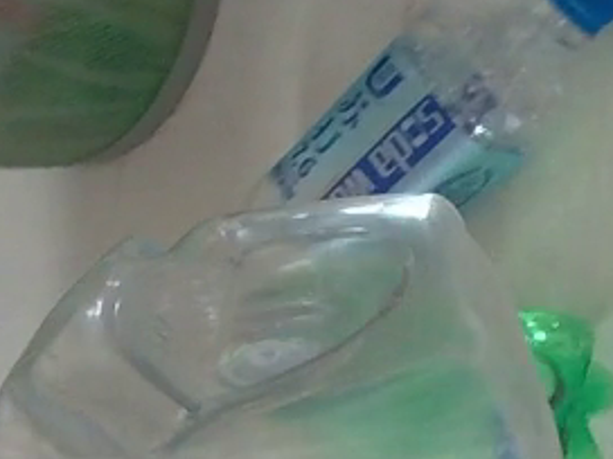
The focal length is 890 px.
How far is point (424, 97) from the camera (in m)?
0.300
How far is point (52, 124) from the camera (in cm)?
40.5
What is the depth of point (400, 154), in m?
0.307
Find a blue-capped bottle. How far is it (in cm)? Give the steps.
Location: (438, 115)
Edges: (390, 43), (520, 165)
Size in pixels = sqrt((520 - 390)^2 + (165 - 43)^2) = 178 px
Actual size ≈ 6.4 cm
Depth = focal length * actual size / size in pixels = 890 * 6.4 / 178 = 32.0 cm
